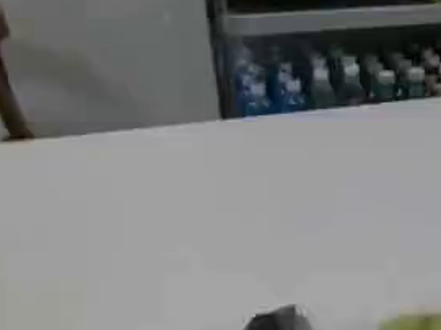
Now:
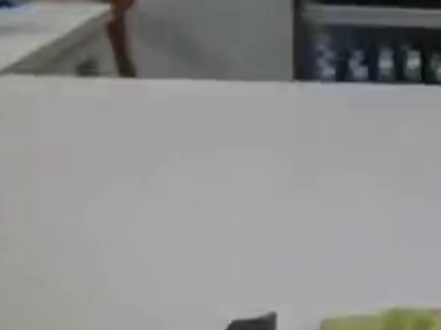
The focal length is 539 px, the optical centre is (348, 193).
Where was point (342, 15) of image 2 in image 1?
[266, 23]
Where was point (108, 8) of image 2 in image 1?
out of view
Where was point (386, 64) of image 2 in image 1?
[320, 74]
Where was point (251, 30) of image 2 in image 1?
[156, 51]
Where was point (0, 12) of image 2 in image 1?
out of view
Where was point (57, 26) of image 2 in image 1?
out of view
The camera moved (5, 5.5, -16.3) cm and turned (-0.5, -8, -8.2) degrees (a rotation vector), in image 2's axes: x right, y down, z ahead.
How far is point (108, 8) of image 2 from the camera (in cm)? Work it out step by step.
Match in image 1: out of view, so can't triangulate
Depth ≈ 89.1 cm
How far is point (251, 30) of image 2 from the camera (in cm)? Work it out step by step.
Match in image 1: (156, 51)
Lens distortion: small
Without the rotation = (156, 51) rotated by (0.5, 8, 8.2) degrees = (258, 31)
Disparity in x = 258 − 251 = 7 px, too small to triangulate
Depth ≈ 183.2 cm
